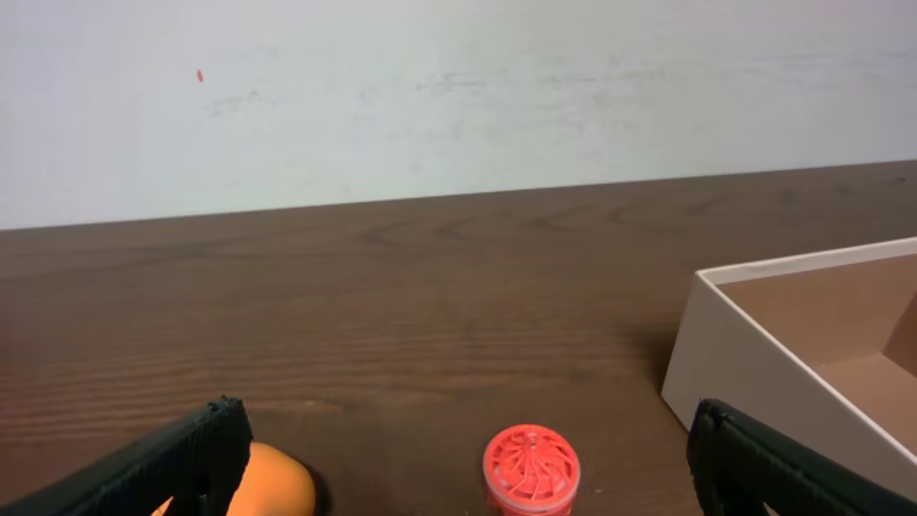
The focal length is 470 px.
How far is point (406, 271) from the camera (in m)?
0.46
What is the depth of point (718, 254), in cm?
47.8
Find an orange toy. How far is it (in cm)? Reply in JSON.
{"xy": [275, 492], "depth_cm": 21.1}
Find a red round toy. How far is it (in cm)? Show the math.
Location: (530, 457)
Endpoints: (485, 470), (579, 470)
Apparent span = 579 - 485 = 94 px
True span: about 5.0 cm
Depth = focal length * true span / apparent span = 470 * 5.0 / 94 = 25.0 cm
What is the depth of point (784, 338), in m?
0.31
